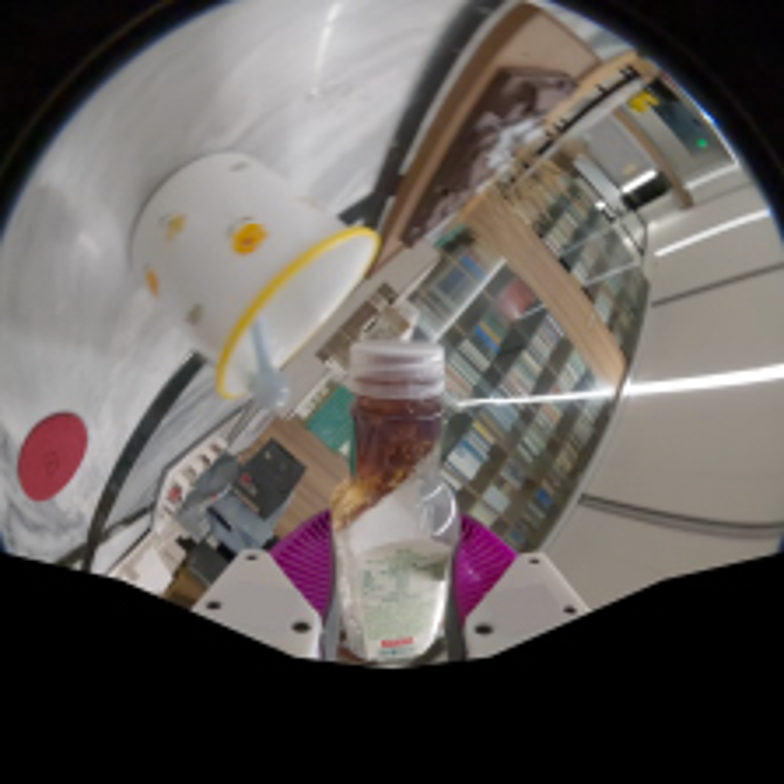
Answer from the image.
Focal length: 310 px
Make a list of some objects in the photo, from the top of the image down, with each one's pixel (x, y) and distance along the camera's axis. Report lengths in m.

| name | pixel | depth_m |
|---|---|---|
| bookshelf | [593, 239] | 3.049 |
| white cup | [225, 243] | 0.083 |
| bookshelf | [512, 467] | 2.462 |

